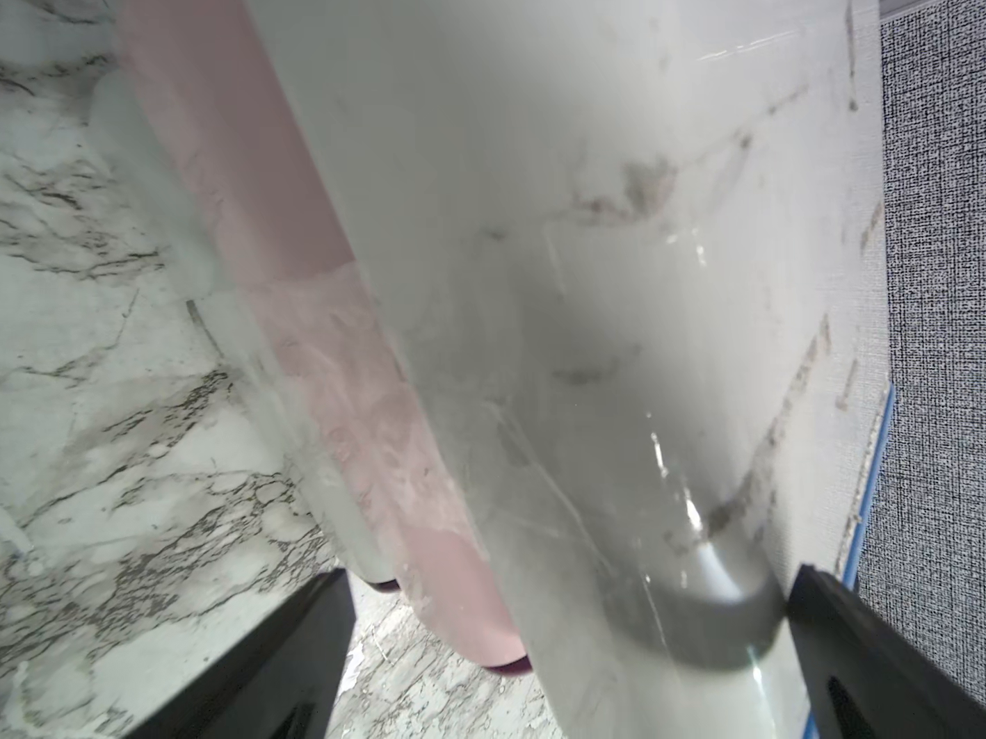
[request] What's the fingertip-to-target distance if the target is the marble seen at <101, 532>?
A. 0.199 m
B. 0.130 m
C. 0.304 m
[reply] A
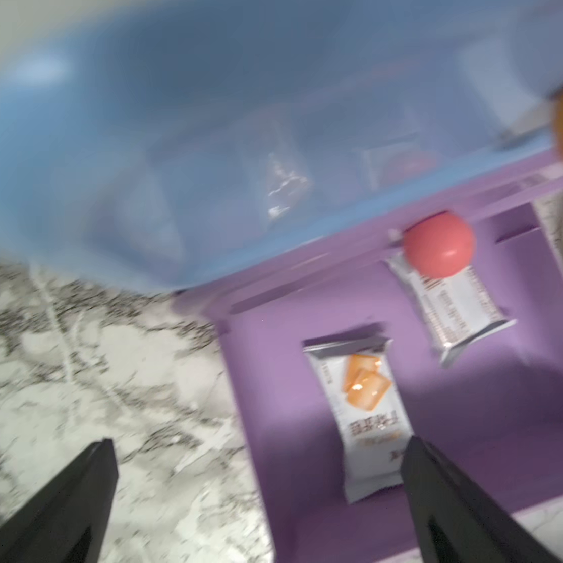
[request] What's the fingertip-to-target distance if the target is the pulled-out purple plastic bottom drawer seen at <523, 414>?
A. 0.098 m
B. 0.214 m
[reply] B
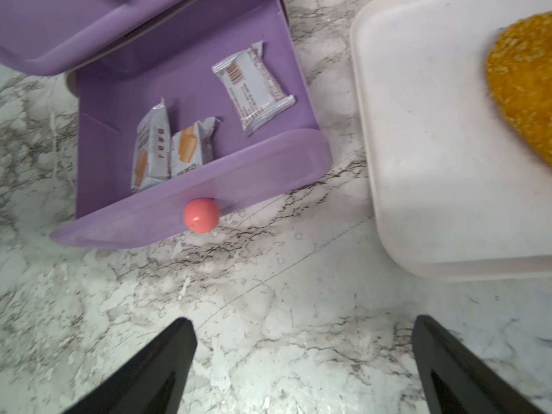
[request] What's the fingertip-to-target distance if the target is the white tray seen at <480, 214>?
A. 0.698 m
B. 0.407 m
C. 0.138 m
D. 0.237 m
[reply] C
